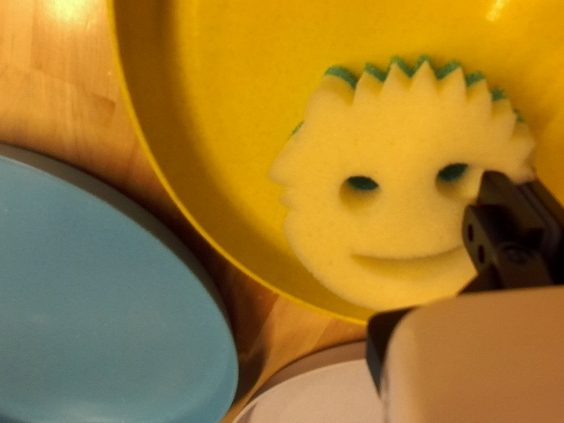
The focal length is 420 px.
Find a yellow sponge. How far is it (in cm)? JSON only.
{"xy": [389, 219], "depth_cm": 16.1}
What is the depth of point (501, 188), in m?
0.14
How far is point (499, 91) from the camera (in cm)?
14.9
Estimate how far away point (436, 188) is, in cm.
15.5
